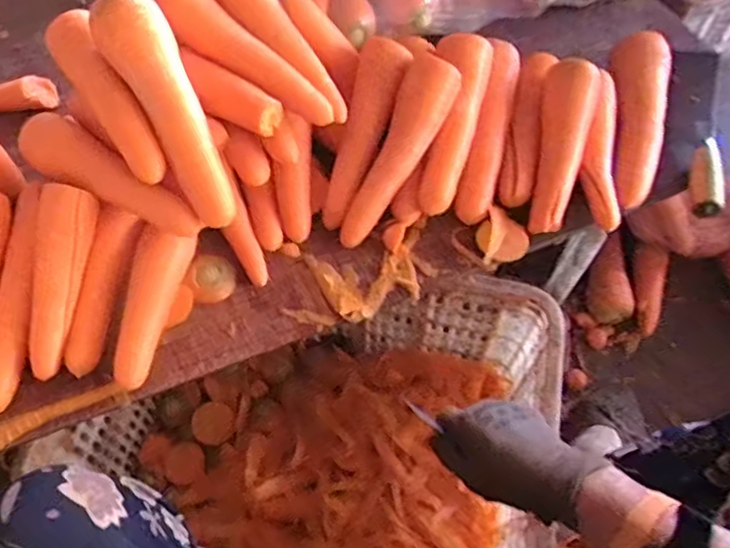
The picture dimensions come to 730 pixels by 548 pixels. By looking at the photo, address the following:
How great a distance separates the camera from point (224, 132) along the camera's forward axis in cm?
59.4

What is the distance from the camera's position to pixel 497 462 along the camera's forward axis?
0.50 meters

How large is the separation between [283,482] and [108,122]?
0.48m

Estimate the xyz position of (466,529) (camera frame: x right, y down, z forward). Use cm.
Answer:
(11.5, 29.4, 72.9)

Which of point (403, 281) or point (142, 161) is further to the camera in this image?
point (403, 281)

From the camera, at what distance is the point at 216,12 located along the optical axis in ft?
1.91

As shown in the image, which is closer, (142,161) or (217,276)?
(142,161)

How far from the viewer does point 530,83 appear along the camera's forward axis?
0.69 meters

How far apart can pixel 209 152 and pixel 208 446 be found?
462 millimetres

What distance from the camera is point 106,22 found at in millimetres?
525

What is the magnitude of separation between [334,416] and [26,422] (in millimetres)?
396

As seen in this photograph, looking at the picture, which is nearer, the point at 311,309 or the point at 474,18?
the point at 311,309

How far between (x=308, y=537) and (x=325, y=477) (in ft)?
0.24

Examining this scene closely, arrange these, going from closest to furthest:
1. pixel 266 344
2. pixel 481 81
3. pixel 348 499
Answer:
pixel 266 344 < pixel 481 81 < pixel 348 499

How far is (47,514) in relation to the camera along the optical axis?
41.4cm

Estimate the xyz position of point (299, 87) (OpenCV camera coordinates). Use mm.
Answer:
(-63, -178, 572)

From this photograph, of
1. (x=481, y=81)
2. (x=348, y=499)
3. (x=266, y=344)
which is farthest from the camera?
(x=348, y=499)

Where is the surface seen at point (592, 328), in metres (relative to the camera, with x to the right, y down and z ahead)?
(0.342, 0.081, 0.963)

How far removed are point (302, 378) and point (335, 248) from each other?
0.32 metres

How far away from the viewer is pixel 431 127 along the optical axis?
617 millimetres

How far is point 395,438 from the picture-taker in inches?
30.79

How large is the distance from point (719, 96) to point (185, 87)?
24.46 inches

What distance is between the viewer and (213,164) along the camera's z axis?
54.4 cm
